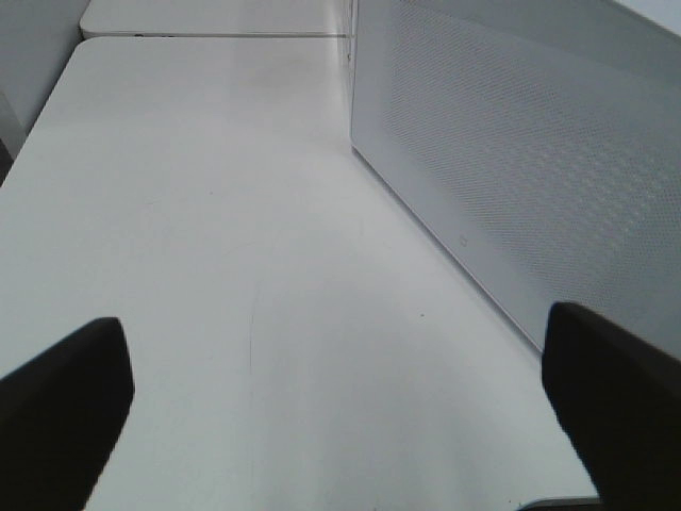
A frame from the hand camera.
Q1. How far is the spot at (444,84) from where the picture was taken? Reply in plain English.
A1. 37.5 centimetres from the camera.

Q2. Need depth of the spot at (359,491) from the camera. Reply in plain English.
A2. The depth is 33.0 centimetres.

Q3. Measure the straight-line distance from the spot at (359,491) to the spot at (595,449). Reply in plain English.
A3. roughly 25.9 centimetres

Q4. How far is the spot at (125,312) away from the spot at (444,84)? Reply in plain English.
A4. Roughly 29.8 centimetres in a straight line.

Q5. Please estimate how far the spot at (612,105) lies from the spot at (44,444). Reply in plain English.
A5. I get 27.4 centimetres.

